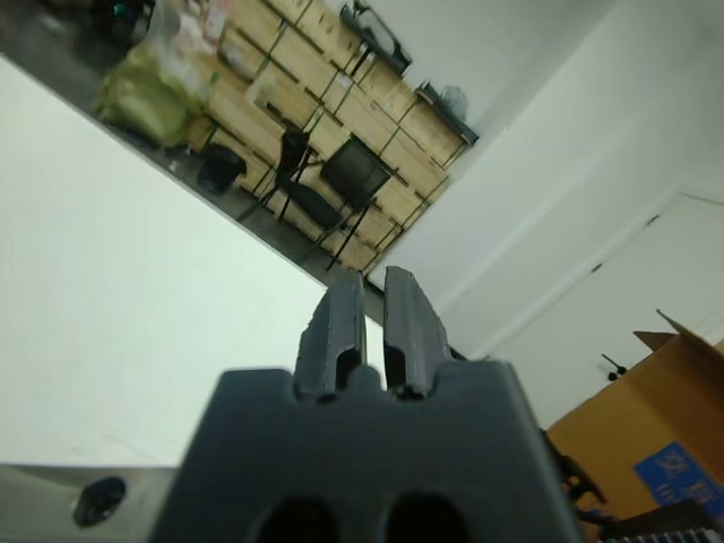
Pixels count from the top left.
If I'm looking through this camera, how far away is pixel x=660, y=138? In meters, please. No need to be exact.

approximately 2.3 meters

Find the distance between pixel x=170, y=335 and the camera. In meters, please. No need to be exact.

approximately 0.3 meters

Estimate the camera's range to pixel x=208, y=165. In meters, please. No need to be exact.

approximately 2.1 meters

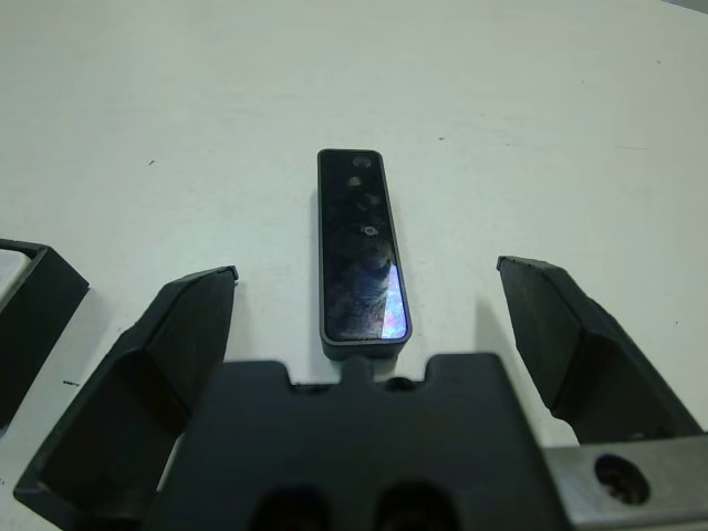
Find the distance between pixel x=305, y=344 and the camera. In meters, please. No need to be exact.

approximately 0.1 meters

